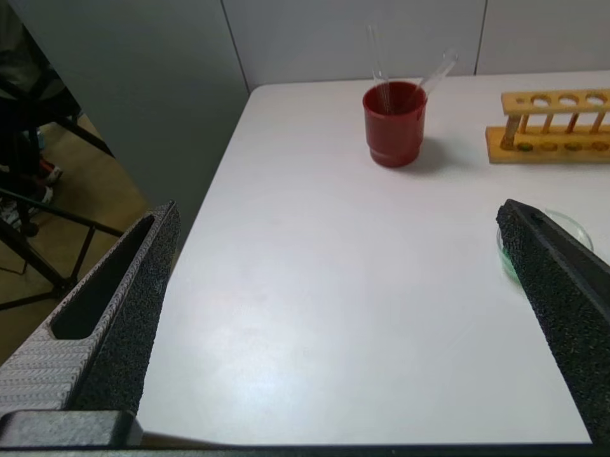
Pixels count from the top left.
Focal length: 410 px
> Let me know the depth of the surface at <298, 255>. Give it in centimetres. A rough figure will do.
about 50 cm
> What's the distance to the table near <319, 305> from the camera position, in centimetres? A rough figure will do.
about 45 cm
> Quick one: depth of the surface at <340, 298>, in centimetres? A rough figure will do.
about 45 cm
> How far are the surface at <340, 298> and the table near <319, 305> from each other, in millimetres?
about 25 mm
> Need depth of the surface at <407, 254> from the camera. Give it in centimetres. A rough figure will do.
about 47 cm
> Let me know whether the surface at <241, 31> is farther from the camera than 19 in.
yes
